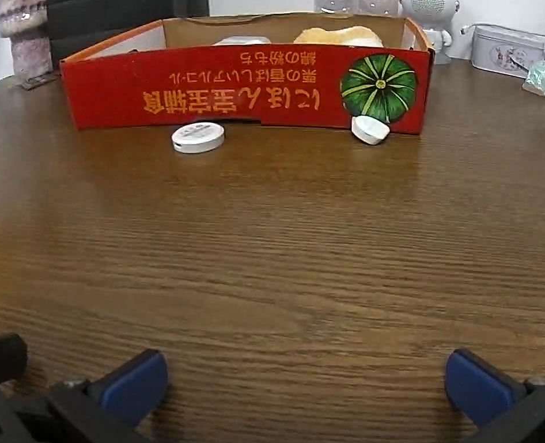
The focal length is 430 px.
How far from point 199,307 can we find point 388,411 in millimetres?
92

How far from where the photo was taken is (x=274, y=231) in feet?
0.752

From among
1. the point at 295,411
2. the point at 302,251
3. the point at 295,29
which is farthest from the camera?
the point at 295,29

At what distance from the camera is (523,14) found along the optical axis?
1.767 feet

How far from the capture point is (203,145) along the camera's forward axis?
315mm

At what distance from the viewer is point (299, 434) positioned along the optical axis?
132 millimetres

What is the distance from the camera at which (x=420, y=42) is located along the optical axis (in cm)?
34.8

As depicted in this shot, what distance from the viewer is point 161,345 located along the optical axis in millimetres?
168

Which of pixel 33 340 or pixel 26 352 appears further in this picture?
pixel 33 340

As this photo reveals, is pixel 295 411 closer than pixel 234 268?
Yes

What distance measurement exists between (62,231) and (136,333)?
0.354ft

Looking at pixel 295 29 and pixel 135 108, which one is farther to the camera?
pixel 295 29

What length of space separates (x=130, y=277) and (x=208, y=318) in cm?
5.2

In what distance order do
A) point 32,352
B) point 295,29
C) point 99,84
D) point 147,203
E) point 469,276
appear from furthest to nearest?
point 295,29 > point 99,84 > point 147,203 > point 469,276 > point 32,352

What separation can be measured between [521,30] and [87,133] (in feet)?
2.070

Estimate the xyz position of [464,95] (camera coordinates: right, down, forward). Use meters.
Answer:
(0.209, -0.143, 0.427)

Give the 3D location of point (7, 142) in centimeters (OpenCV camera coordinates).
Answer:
(-29.1, -9.1, 39.8)

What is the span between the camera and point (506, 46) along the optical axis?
0.514 meters

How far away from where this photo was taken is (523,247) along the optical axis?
0.205 meters

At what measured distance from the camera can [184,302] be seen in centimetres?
18.8

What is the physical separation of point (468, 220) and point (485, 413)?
0.156 m

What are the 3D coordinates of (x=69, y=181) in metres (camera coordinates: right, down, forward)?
(-0.155, -0.033, 0.299)

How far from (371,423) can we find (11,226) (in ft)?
0.836
